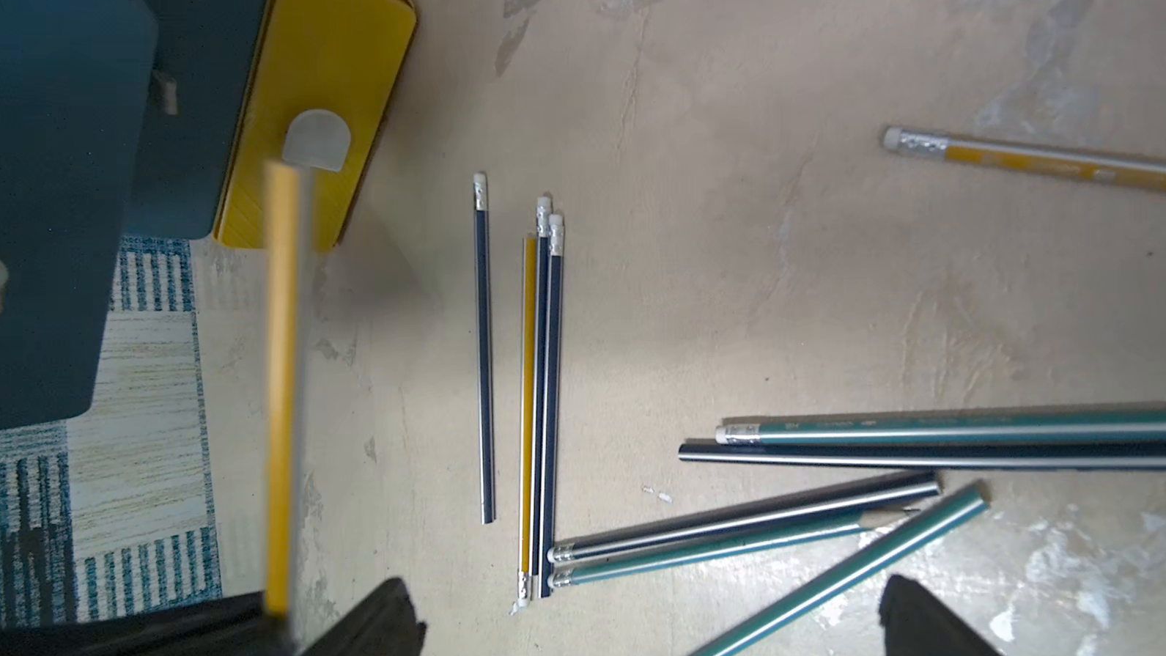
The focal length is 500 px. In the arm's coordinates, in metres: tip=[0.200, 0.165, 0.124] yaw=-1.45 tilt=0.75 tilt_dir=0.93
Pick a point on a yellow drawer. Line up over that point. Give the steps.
Yellow drawer: at (316, 101)
Spot straight below the gripper: (815, 480)
Gap right in the picture ≈ -0.285 m
Gap up in the picture ≈ 0.187 m
Picture right, in the arm's axes = (cos(yaw), sin(yaw)) = (cos(-1.45), sin(-1.45)) = (0.121, -0.993)
Picture up, in the arm's axes = (-sin(yaw), cos(yaw)) = (0.993, 0.121)
Move = gap right × picture right + gap up × picture up = -0.285 × (0.121, -0.993) + 0.187 × (0.993, 0.121) = (0.151, 0.306) m
New position = tip + move = (0.200, 0.165) + (0.151, 0.306) = (0.351, 0.471) m
Length of the move = √(0.151² + 0.306²) = 0.341 m
Lined up before the move (within 0.02 m)? 0.341 ≥ 0.02, so no
